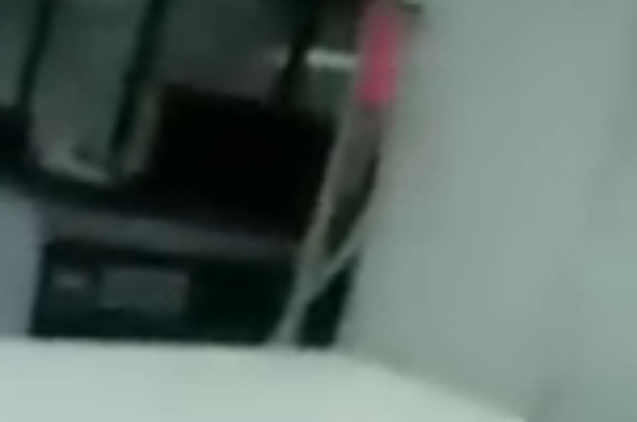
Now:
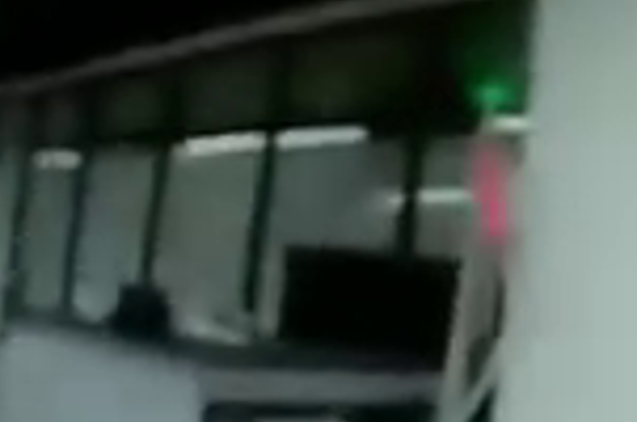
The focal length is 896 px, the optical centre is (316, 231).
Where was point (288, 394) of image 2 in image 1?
[138, 241]
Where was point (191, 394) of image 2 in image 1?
[33, 229]
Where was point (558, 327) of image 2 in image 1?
[434, 207]
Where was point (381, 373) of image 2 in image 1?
[237, 231]
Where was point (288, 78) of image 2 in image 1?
out of view
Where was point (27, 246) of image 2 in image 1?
out of view
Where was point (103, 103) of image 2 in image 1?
out of view
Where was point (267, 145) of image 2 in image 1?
out of view
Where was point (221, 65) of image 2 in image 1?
out of view
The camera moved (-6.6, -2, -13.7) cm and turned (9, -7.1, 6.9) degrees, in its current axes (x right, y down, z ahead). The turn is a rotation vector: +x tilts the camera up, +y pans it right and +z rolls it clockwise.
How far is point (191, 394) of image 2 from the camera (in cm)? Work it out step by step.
Match in image 1: (33, 229)
Lens distortion: too large to triangulate
Depth by eye ≈ 228.1 cm
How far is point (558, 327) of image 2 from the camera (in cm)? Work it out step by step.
Match in image 1: (434, 207)
Lens distortion: too large to triangulate
Depth by eye ≈ 299.8 cm
